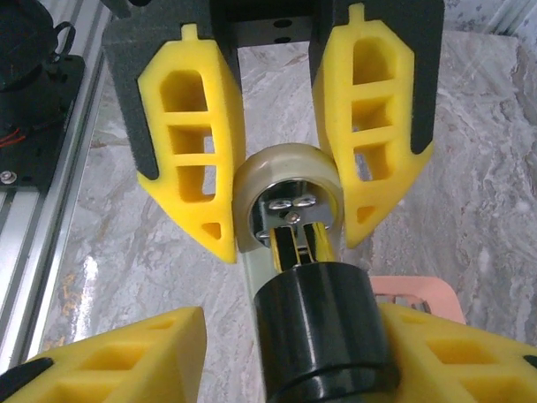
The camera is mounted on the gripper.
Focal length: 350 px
Prompt: If this were one lens of a stereo pair, which would show the smaller disparity between left and right images: the pale tube at (285, 155) or the black cap at (323, 331)?
a. the black cap
b. the pale tube
Response: b

Prompt: Dragging both straight at the camera, does the black cap at (323, 331) reach it before the pale tube at (285, 155)?
a. yes
b. no
Response: a

